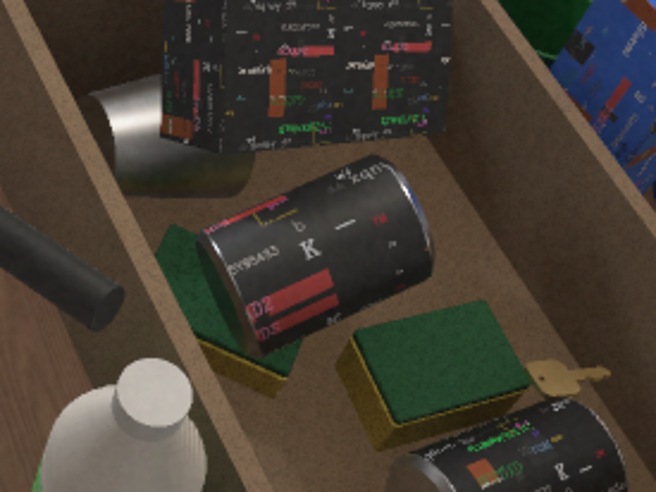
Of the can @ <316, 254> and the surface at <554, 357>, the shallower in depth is the can @ <316, 254>.
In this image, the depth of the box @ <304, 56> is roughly 71.6 cm.
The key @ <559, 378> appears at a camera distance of 76.4 cm.
